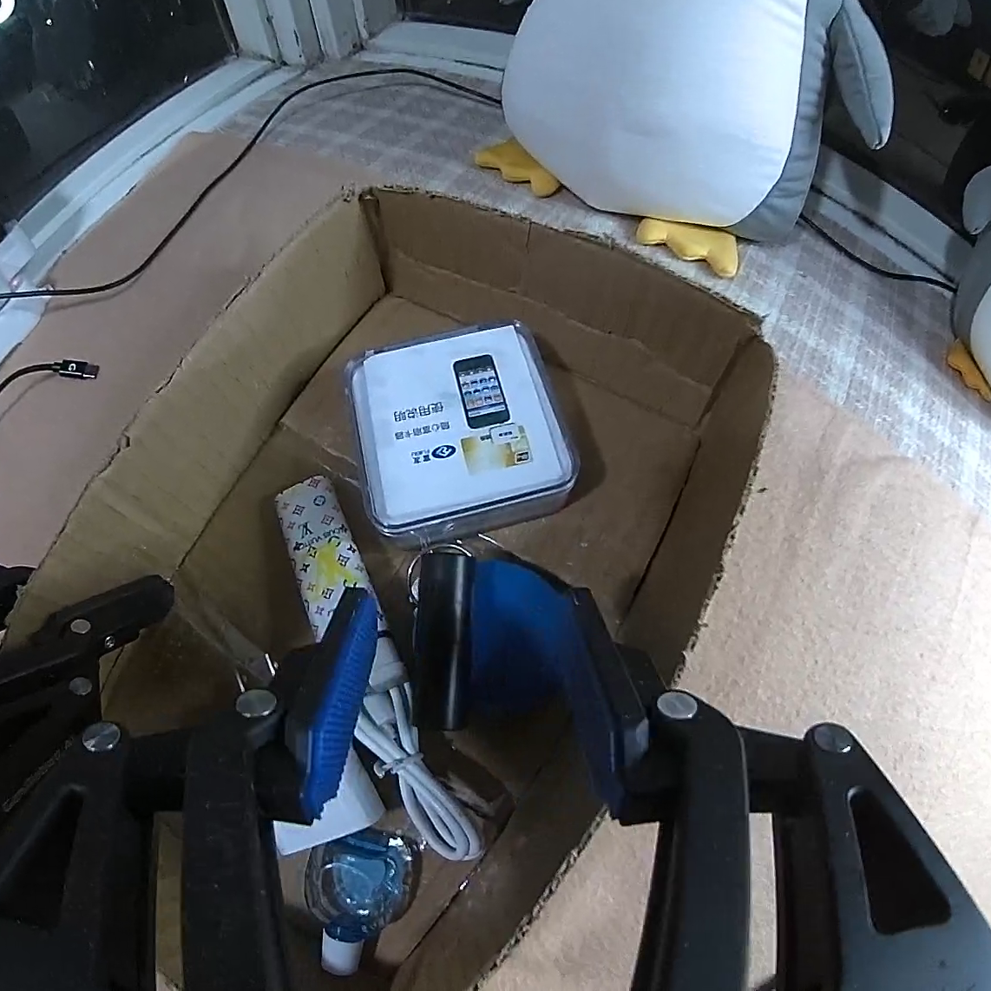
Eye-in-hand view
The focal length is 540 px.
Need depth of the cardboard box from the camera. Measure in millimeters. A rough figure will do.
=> 193 millimeters
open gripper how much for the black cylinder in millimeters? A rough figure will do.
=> 16 millimeters
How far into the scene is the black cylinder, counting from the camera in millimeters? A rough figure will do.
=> 155 millimeters
